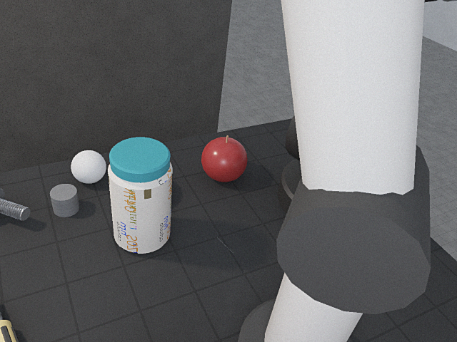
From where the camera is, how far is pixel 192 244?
47.6 cm

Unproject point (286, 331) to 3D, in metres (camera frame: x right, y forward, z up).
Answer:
(0.043, 0.304, -0.119)

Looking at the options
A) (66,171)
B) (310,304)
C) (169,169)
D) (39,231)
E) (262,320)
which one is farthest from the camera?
(66,171)

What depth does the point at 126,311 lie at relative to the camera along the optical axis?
40.1 centimetres

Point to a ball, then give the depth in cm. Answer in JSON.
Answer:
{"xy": [88, 167], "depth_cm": 50.7}

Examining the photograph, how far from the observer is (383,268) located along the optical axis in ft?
0.695

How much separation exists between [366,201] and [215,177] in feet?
1.160

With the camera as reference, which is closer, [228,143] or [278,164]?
[228,143]

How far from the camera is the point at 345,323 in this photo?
276 mm

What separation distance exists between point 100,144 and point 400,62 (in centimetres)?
86.0

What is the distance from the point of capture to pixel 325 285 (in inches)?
9.25

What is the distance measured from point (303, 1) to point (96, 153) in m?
0.408

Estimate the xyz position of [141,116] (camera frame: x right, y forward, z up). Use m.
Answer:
(-0.203, 0.953, 0.127)

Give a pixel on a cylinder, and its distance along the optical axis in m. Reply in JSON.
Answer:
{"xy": [64, 200], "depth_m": 0.470}

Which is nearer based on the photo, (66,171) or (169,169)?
(169,169)

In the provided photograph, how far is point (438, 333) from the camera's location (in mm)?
420

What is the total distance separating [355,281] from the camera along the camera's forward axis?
0.225 m

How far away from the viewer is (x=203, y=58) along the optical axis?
934mm

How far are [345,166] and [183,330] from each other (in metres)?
0.266
